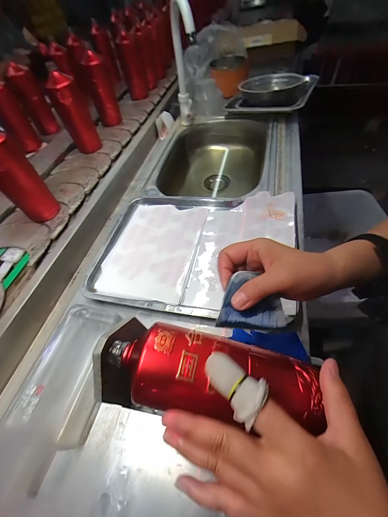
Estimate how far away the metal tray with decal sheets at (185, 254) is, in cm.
44.9
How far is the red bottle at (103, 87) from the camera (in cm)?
74.0
